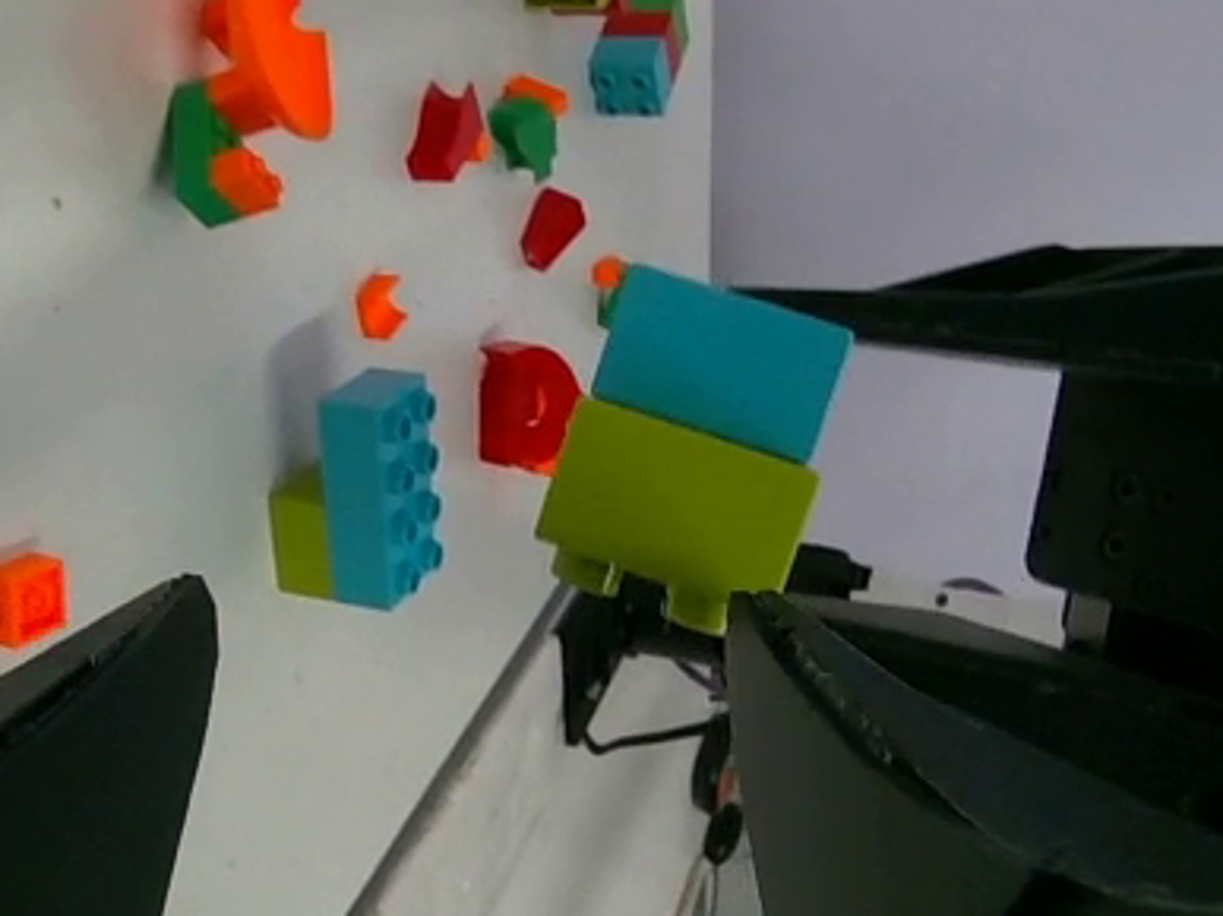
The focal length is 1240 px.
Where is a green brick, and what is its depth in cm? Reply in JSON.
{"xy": [677, 506], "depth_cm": 15.3}
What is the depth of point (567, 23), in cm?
54.2
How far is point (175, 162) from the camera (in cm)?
29.0
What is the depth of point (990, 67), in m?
0.77
